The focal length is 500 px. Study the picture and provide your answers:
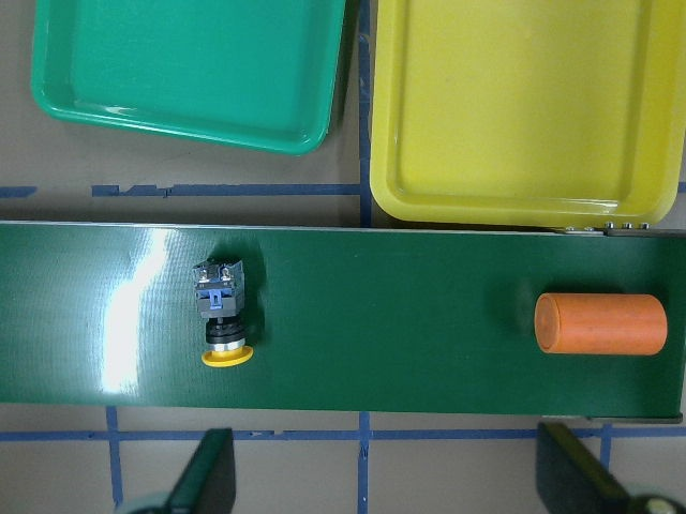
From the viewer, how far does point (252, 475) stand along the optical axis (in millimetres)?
490

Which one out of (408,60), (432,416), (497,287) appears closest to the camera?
(497,287)

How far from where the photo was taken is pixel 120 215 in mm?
456

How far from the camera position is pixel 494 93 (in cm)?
43.8

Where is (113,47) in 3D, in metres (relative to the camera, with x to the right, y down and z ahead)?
(-0.202, -0.183, 0.433)

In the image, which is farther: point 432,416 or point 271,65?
point 432,416

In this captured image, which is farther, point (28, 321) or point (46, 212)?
point (46, 212)

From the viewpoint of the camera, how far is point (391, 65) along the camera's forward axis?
16.32 inches

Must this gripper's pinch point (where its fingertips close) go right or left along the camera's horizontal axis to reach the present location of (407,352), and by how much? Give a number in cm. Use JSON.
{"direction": "right", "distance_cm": 3.8}

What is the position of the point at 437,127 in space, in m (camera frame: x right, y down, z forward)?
(0.082, -0.115, 0.442)

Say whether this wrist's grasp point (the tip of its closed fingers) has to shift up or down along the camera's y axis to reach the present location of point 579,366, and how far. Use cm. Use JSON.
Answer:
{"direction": "down", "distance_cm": 3.1}

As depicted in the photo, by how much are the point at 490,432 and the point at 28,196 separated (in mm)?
486

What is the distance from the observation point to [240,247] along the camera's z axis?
0.39 meters

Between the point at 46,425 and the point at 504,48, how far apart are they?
55.5cm

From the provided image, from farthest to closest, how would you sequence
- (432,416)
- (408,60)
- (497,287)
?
(432,416)
(408,60)
(497,287)

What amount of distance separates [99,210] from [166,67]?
0.467ft

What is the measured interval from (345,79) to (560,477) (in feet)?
1.25

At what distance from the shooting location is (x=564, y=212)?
0.43 meters

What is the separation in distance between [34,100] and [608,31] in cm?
50.8

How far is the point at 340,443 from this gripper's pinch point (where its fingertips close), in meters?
0.35

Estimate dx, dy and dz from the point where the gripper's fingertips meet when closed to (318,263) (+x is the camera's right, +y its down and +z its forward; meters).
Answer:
(-0.032, -0.052, 0.230)

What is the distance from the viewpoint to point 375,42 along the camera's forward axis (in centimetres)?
43.4

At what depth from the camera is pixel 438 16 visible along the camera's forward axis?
429 millimetres

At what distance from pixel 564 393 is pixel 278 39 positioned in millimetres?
382

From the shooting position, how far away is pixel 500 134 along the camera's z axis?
443 mm

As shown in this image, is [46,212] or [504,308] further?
[46,212]

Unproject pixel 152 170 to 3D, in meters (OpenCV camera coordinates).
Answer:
(-0.174, -0.078, 0.450)
